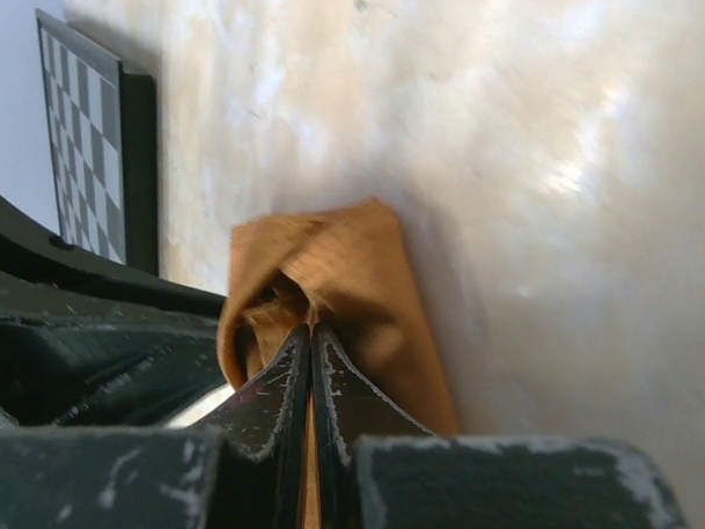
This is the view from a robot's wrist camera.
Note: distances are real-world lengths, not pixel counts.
**Question:** Can you estimate how far the point at (375,500) is from the point at (609,168)?
**Answer:** 7.3 cm

**Question:** which is nearer, the point at (665,251) or the point at (435,284)
**Answer:** the point at (665,251)

**Question:** Tell me the distance between the camera and the point at (630,170).
**Answer:** 8.1 cm

**Question:** Not the pixel distance, the real one: how far is the point at (521,349) from the point at (435,284)?
**Answer:** 2.5 cm

